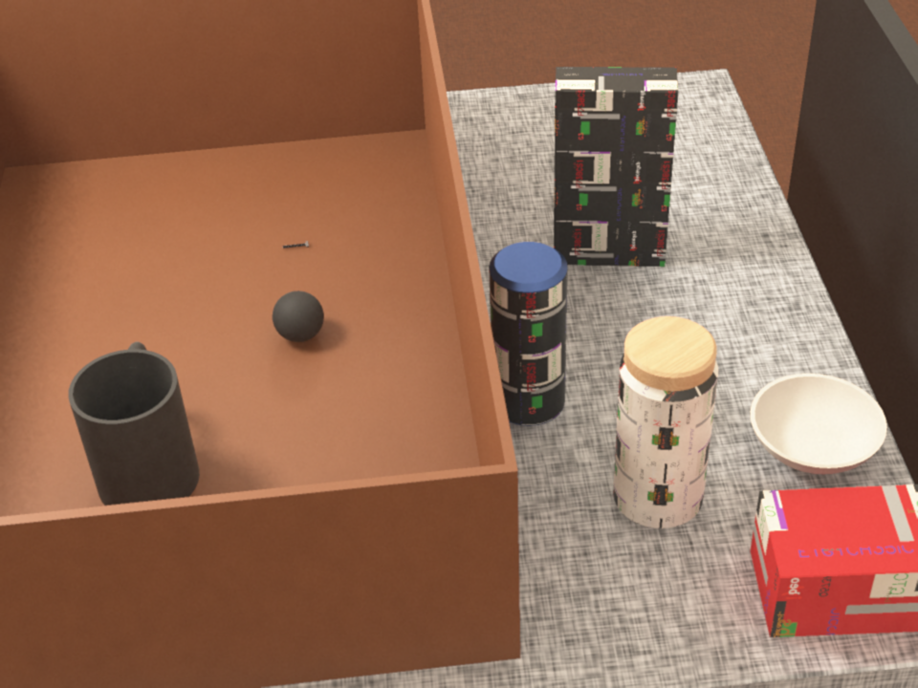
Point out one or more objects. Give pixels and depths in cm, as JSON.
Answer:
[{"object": "ball", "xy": [297, 316], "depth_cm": 105.7}, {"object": "bowl", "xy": [818, 422], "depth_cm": 99.7}]

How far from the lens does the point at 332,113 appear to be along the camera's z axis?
1.278m

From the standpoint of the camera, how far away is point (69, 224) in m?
1.211

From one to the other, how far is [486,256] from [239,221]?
8.64 inches

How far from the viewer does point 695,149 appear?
1264 millimetres

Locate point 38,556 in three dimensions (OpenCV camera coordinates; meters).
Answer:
(-0.227, 0.115, 0.753)

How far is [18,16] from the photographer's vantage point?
3.878 ft

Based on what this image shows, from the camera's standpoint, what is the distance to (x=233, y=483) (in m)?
0.975

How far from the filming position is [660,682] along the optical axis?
0.845 metres

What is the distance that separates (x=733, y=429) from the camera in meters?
1.000

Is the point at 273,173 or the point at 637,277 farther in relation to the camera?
the point at 273,173

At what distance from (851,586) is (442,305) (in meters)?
0.412

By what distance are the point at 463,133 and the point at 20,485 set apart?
21.03 inches

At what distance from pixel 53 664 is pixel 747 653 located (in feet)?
1.369

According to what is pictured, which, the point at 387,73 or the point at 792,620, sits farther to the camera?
the point at 387,73

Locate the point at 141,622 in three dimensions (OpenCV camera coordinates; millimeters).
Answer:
(-182, 160, 799)

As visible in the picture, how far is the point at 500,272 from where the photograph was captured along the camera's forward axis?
0.931 m

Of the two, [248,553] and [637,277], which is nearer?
[248,553]
